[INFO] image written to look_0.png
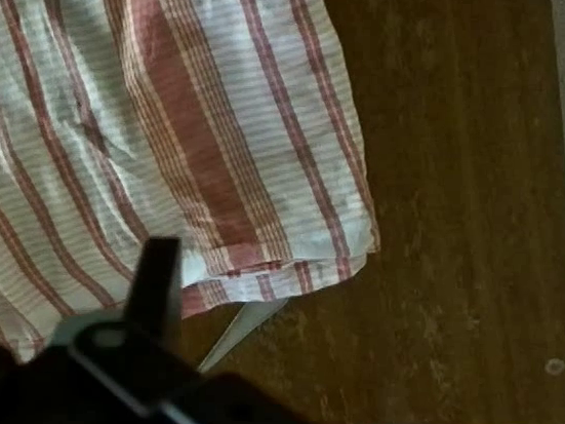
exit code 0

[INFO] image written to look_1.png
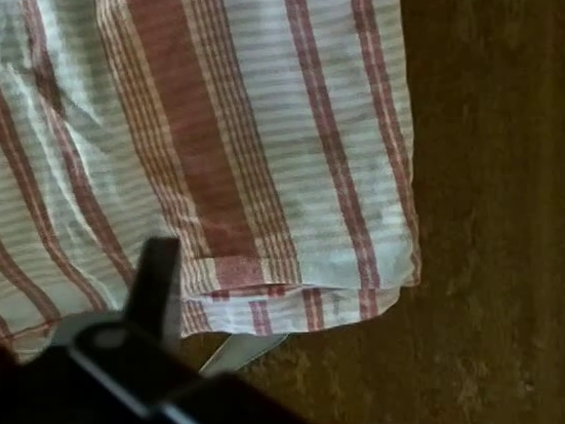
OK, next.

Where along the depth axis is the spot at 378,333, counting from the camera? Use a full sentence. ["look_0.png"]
From where the picture was taken, the spot at 378,333 is about 579 millimetres away.
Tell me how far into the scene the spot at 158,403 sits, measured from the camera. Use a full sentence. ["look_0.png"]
The spot at 158,403 lies at roughly 95 millimetres from the camera.
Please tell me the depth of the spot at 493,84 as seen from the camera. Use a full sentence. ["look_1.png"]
The distance between the camera and the spot at 493,84 comes out to 373 millimetres.
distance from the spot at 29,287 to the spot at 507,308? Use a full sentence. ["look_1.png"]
The Euclidean distance from the spot at 29,287 to the spot at 507,308 measures 260 millimetres.
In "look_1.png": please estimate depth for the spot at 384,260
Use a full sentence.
Along the camera's viewing axis, the spot at 384,260 is 368 millimetres out.
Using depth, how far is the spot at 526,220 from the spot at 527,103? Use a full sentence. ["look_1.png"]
From the spot at 526,220 to the spot at 527,103 it is 64 millimetres.
